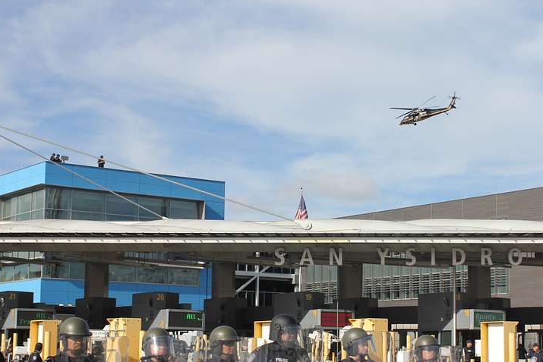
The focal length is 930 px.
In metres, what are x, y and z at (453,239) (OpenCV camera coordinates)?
(6.22, 1.99, 31.45)

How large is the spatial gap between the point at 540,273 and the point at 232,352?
180 feet

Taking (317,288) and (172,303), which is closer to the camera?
(172,303)

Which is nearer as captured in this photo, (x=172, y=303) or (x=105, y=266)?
(x=172, y=303)

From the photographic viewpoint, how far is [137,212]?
65146 millimetres

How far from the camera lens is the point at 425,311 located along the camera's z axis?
30.1 metres

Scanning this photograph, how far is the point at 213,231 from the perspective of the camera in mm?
32383

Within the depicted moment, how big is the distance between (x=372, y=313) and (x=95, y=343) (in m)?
24.0

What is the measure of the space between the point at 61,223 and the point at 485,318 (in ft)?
53.1

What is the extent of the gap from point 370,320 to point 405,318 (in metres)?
10.9

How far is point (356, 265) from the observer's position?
39.2 meters

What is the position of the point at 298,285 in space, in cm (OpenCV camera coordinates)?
(167, 640, 5654)

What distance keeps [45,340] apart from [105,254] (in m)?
16.0

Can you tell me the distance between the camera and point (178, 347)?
998 cm

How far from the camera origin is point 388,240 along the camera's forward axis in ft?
104

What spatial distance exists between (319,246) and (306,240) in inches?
47.8

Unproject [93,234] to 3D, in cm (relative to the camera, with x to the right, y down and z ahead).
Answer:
(-621, 189, 3277)

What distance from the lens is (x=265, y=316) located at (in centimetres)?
3369

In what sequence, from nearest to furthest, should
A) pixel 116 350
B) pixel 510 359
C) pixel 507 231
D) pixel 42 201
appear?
pixel 116 350 → pixel 510 359 → pixel 507 231 → pixel 42 201

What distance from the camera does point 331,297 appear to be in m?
70.2

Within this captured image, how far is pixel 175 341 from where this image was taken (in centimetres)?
996

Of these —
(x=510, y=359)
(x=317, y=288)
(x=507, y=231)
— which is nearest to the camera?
(x=510, y=359)

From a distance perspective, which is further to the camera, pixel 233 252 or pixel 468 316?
pixel 233 252
